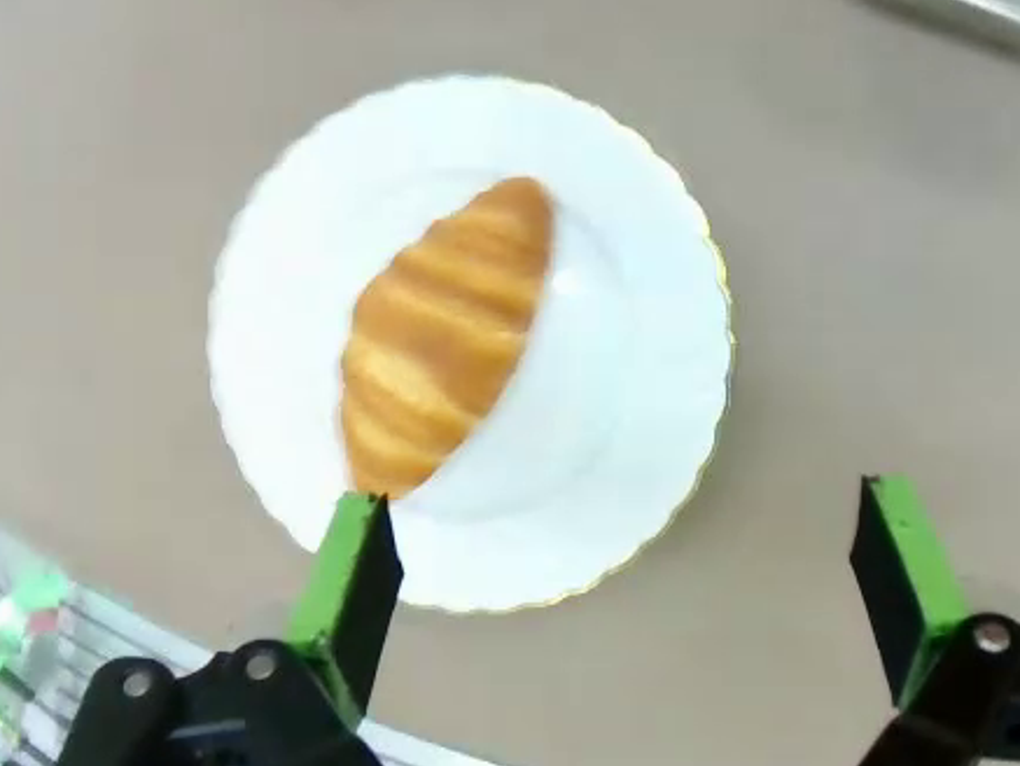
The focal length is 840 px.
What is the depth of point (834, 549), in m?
0.337
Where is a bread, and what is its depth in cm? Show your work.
Pixel: (449, 330)
Edges: (358, 302), (518, 362)
Apparent size = √((518 - 358)² + (362 - 302)²) = 171 px
Real size ≈ 6.5 cm
Depth = focal length × real size / apparent size = 840 × 6.5 / 171 = 31.9 cm
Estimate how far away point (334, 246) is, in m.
0.349
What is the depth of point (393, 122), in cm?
34.2
